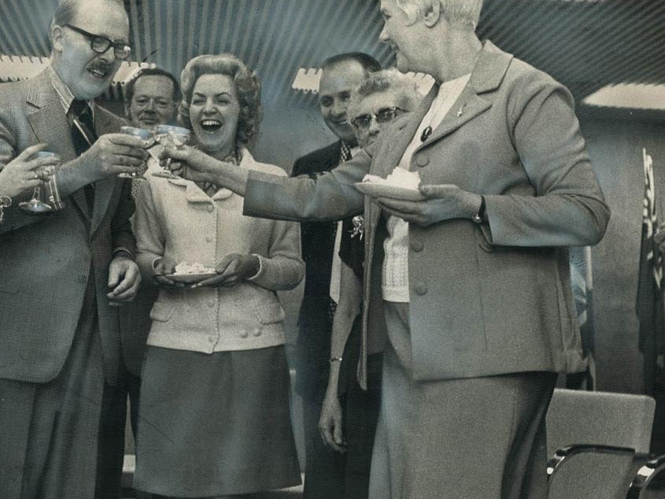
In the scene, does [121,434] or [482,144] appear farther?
[121,434]

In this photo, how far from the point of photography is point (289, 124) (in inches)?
130

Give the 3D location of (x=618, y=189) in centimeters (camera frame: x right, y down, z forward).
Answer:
(91, -19, 308)

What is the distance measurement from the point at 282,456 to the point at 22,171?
1253mm

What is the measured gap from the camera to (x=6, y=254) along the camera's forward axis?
9.56 feet

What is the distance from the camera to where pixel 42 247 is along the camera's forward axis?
9.60 ft

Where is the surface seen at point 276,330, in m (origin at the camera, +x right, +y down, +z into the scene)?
(-0.19, 0.27, 3.12)

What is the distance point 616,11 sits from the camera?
3.36m

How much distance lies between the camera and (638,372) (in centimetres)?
334

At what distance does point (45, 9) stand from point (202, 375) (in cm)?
137

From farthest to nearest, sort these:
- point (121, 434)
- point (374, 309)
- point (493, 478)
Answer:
point (121, 434), point (374, 309), point (493, 478)

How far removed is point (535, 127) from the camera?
230cm

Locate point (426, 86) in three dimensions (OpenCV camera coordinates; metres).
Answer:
(0.32, -0.57, 3.29)

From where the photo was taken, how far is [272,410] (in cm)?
310

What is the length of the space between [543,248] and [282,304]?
119 cm

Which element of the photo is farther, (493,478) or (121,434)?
(121,434)

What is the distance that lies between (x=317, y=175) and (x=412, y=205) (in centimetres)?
84

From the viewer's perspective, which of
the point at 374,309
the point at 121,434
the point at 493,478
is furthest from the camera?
the point at 121,434

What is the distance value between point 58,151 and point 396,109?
1142 millimetres

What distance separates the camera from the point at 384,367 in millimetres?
2540

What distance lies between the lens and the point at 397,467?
235 cm

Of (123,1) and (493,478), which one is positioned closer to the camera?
(493,478)

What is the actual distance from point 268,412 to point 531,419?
1.05 metres
